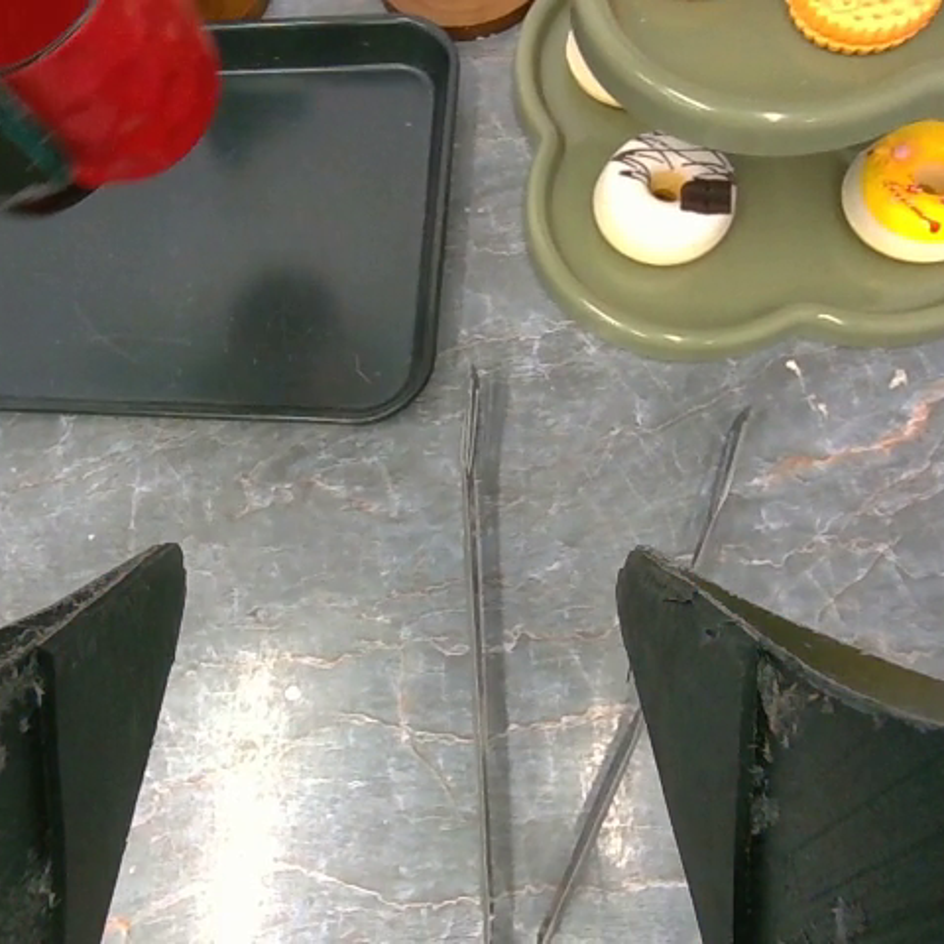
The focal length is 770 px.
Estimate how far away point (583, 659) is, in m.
0.353
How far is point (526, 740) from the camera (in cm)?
34.8
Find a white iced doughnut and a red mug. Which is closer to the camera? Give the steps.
White iced doughnut: at (667, 187), depth: about 38.6 cm
Red mug: at (117, 73), depth: about 26.0 cm
Compare the depths: 26.0 < 38.6
Closer to the camera: red mug
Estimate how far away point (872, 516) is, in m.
0.351
